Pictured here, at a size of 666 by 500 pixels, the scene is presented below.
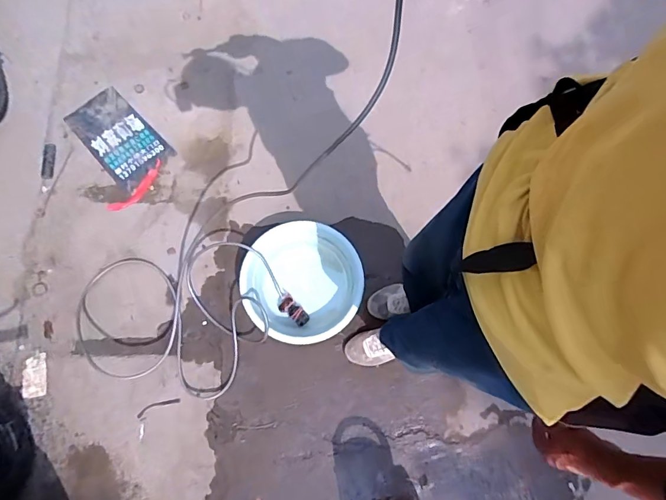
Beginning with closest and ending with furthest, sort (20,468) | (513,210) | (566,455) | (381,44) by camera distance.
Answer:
(513,210)
(566,455)
(20,468)
(381,44)

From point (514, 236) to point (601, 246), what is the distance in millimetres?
147

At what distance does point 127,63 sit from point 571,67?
1503mm

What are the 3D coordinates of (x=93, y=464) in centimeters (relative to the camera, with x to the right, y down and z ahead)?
(-68.6, 61.4, 122.4)

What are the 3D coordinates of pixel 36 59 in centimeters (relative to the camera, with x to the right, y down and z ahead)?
(-97.8, -62.8, 141.0)

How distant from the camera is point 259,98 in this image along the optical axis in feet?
4.854

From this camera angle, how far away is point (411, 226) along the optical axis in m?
1.415

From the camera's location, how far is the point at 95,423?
124.5 cm

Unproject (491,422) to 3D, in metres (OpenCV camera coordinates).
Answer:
(0.476, 0.516, 1.284)

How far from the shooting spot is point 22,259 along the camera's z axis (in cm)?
131.5

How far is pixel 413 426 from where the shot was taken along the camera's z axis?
129.0 centimetres

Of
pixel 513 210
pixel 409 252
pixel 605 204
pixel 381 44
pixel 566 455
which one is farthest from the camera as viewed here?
pixel 381 44

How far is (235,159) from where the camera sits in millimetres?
1441

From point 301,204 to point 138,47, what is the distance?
77.9 centimetres

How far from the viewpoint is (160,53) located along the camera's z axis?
4.821 feet

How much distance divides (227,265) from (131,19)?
0.922m

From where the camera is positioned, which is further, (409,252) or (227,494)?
(227,494)

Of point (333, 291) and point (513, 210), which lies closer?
point (513, 210)

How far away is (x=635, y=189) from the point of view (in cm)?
25.5

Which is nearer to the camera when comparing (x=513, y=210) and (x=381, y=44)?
(x=513, y=210)

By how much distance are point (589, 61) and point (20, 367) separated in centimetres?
202.7

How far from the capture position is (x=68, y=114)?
139.2cm

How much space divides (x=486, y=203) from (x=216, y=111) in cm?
119.0
